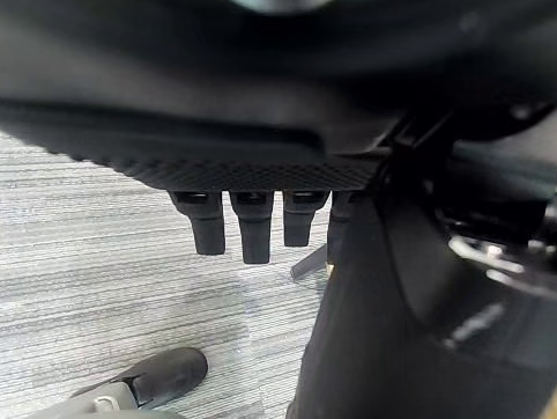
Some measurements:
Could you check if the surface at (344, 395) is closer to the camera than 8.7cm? yes
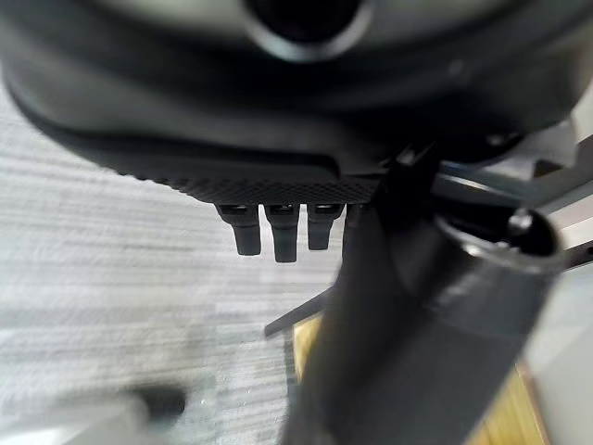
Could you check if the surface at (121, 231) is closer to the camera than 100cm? yes
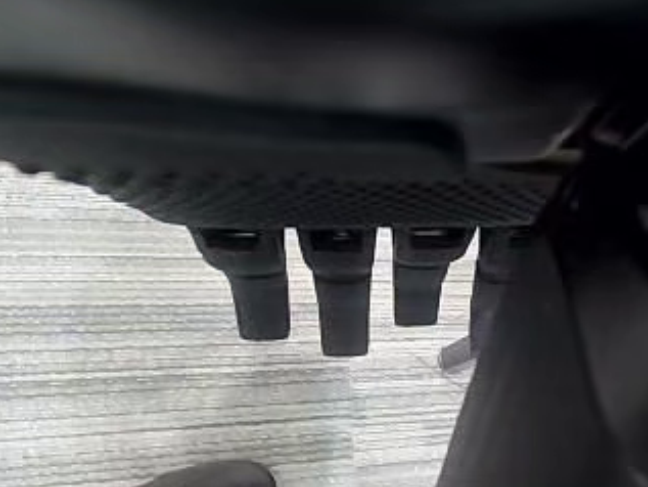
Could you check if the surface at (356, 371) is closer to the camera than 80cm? yes
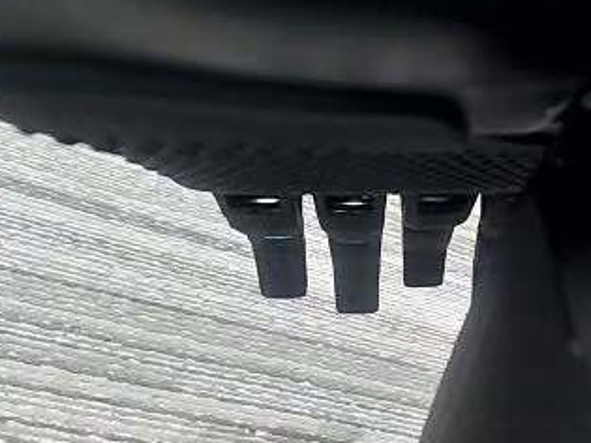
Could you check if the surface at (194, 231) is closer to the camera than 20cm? no
